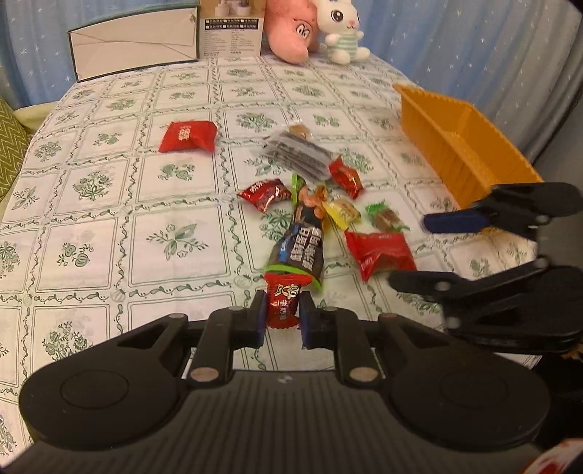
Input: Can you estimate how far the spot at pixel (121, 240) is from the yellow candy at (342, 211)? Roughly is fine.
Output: 20 cm
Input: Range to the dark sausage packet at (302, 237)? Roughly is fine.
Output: 22 cm
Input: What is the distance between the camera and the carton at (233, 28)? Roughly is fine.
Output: 44 cm
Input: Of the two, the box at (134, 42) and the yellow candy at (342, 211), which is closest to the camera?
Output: the yellow candy
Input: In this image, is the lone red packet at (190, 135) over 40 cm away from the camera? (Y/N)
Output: N
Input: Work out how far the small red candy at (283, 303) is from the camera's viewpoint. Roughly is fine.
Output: 14 cm
